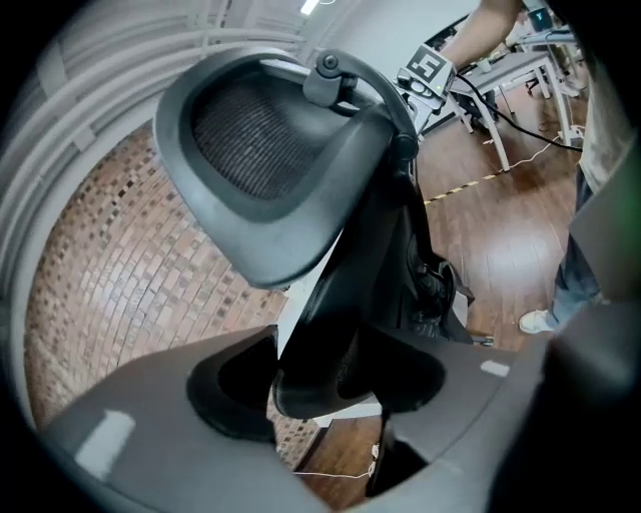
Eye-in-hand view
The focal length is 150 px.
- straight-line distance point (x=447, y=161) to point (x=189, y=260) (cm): 265
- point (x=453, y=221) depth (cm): 103
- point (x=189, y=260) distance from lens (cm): 63
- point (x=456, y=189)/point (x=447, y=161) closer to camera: point (x=456, y=189)
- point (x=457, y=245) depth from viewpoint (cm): 91
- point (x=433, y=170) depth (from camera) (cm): 155
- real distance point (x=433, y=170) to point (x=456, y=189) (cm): 65
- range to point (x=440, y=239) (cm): 108
